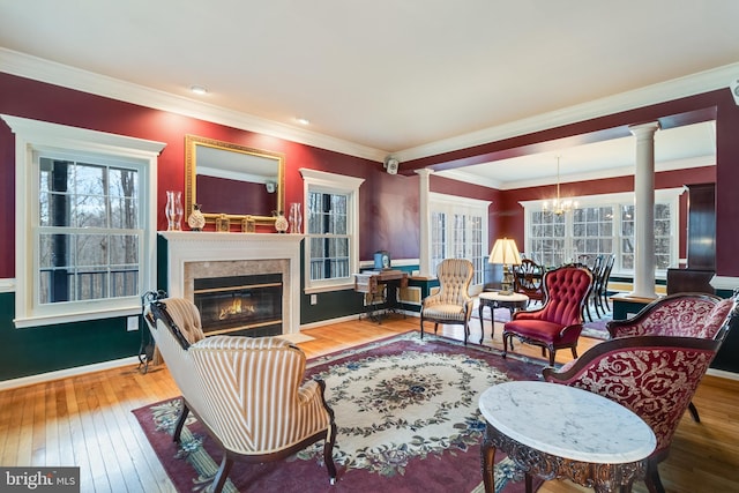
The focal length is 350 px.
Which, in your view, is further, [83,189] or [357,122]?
[357,122]

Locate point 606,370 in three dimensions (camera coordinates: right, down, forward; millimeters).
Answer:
(1119, 583, 1653)

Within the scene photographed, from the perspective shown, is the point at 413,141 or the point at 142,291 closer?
the point at 142,291

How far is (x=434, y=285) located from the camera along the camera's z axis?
6137 millimetres

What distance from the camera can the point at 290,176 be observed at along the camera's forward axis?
16.3ft

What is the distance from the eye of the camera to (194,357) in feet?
5.10

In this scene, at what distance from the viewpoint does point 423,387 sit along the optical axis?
308 cm

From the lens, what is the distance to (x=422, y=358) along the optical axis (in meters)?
3.84

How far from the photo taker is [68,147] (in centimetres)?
332

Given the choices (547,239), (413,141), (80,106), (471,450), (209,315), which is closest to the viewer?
(471,450)

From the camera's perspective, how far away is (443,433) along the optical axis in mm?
2348

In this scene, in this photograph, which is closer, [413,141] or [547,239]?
[413,141]

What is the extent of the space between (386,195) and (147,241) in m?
3.80

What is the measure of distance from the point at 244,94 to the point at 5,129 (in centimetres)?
207

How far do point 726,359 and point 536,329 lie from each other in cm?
179

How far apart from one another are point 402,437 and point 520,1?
119 inches

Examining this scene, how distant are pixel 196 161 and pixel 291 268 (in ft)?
5.88

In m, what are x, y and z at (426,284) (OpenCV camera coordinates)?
(0.97, 0.65, 5.96)

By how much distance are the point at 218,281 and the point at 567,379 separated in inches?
148

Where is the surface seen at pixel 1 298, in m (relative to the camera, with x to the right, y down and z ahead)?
(-3.21, 0.45, 3.06)

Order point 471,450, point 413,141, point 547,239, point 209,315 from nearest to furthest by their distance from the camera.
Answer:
point 471,450 < point 209,315 < point 413,141 < point 547,239

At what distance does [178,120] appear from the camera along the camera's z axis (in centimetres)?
398

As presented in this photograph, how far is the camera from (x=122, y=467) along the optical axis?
2.00 meters
